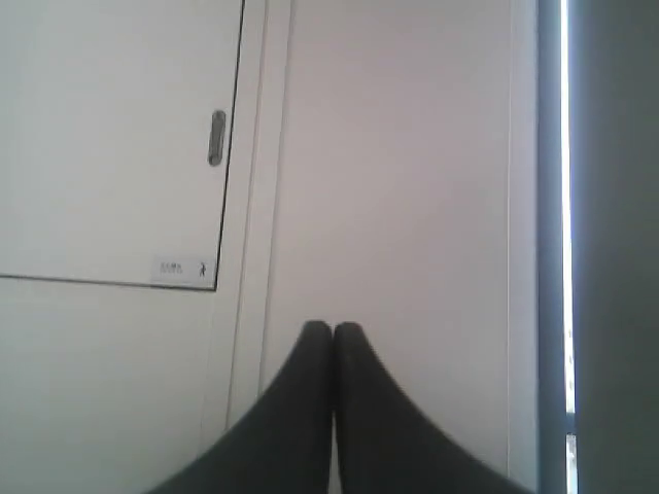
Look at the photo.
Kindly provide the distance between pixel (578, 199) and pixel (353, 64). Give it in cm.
They're about 60.0 cm apart.
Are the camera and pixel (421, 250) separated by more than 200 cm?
no
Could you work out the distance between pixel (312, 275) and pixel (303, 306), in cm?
About 7.3 cm, straight-line.
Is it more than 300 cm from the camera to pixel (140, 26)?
no
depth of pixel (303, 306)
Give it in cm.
Pixel (303, 306) sits about 115.2 cm away.
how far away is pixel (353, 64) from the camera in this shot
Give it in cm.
Estimated at 123.3 cm.
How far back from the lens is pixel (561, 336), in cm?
Roughly 112.6 cm from the viewpoint.
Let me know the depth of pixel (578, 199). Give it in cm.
It's about 112.6 cm away.
